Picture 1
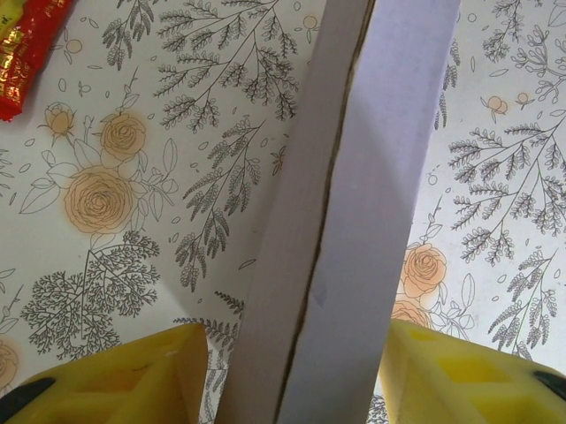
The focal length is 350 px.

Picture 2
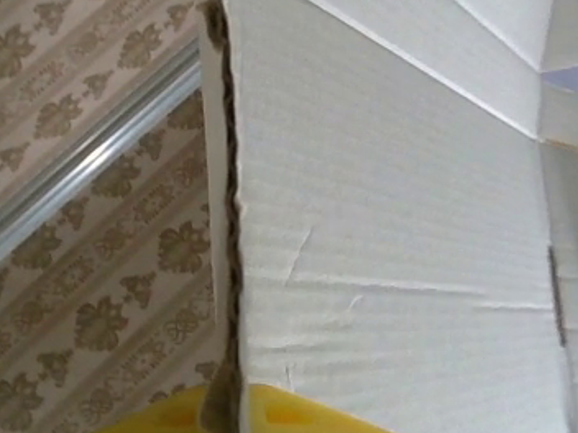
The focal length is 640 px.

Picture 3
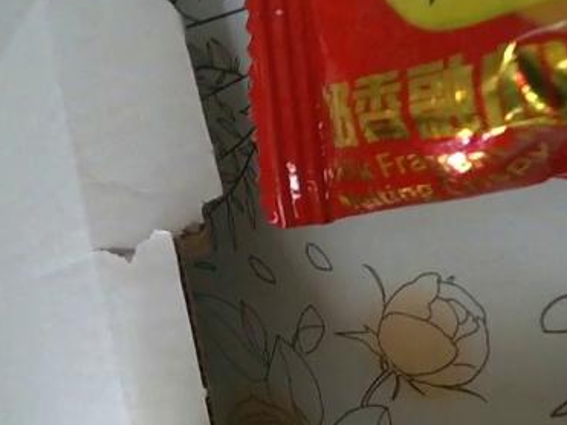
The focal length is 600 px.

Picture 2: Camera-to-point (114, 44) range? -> 29.1 inches.
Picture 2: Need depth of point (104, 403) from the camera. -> 29.1 inches.
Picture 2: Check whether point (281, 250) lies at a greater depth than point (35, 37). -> No.
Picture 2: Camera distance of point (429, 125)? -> 7.5 inches.
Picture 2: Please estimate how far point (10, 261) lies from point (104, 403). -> 8.7 inches.
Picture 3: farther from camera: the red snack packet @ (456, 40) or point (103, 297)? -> Point (103, 297).
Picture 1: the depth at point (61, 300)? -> 7.7 inches.
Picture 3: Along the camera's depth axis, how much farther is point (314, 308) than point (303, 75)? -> 1.0 inches.
